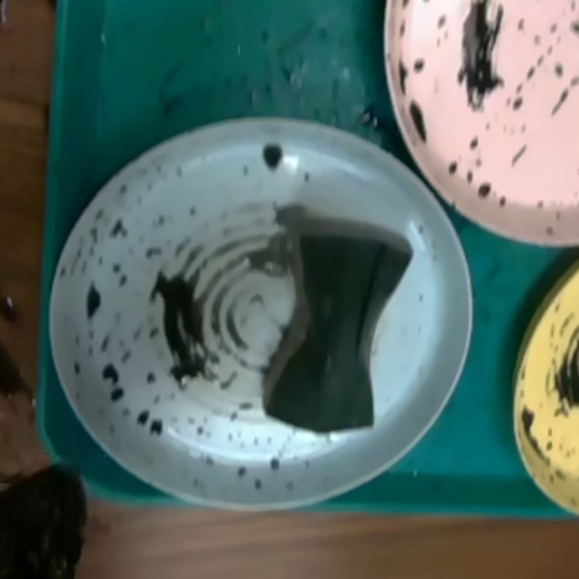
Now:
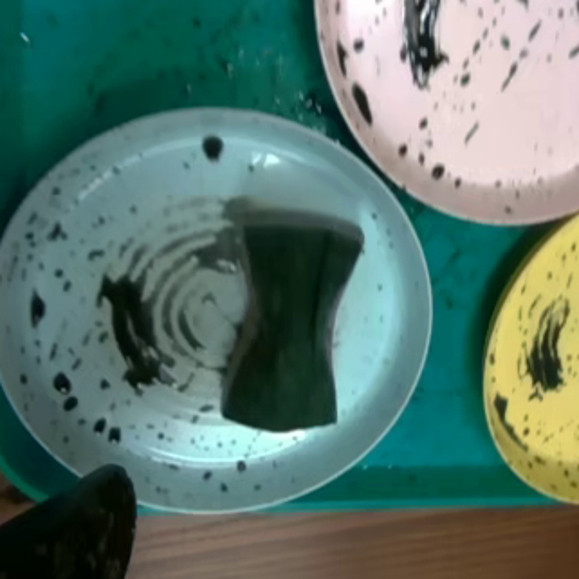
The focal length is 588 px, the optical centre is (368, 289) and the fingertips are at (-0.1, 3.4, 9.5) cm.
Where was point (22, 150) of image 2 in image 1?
[94, 148]
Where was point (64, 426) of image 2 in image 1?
[110, 416]
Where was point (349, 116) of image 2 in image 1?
[406, 132]
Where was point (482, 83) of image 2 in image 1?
[533, 108]
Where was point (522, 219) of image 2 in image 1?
[562, 240]
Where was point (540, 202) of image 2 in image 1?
out of view
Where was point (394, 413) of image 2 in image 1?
[427, 421]
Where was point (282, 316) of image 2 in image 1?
[332, 321]
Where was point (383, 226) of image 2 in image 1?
[429, 239]
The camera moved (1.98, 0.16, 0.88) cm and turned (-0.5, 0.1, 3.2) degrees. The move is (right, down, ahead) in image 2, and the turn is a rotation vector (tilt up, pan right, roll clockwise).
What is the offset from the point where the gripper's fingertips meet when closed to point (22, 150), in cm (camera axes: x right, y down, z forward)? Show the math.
Same point in image 1: (94, 148)
Lens distortion: small
Corrected for the turn = (94, 148) rotated by (0.5, -0.1, -3.2) degrees = (85, 158)
Disparity in x = 85 - 22 = 63 px
Pixels from centre = 85 - 368 = -283 px
Depth = (focal length * move right - pixels from centre * move ahead) / disparity = (588 * 1.98 - (-283) * 0.88) / 63 = (1164.24 - (-249.04)) / 63 = 1413.28 / 63 = 22.4 cm
Right of the camera ≈ -13.3 cm
Down from the camera ≈ -5.4 cm
Offset = (right, down, depth) - fingertips = (-13.3, -5.4, 22.4) - (-0.1, 3.4, 9.5) = (-13.2, -8.8, 12.9) cm
Would closing now pinch that exact spot? no
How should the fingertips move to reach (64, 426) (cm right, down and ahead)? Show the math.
Same point in image 1: (110, 416)
Lens distortion: small
Corrected for the turn = (110, 416) rotated by (0.5, -0.1, -3.2) degrees = (117, 425)
Disparity in x = 117 - 64 = 53 px
Pixels from centre = 117 - 368 = -251 px
Depth = (focal length * move right - pixels from centre * move ahead) / disparity = (588 * 1.98 - (-251) * 0.88) / 53 = (1164.24 - (-220.88)) / 53 = 1385.12 / 53 = 26.1 cm
Right of the camera ≈ -13.7 cm
Down from the camera ≈ 6.1 cm
Offset = (right, down, depth) - fingertips = (-13.7, 6.1, 26.1) - (-0.1, 3.4, 9.5) = (-13.6, 2.7, 16.6) cm
Would closing now pinch that exact spot? no
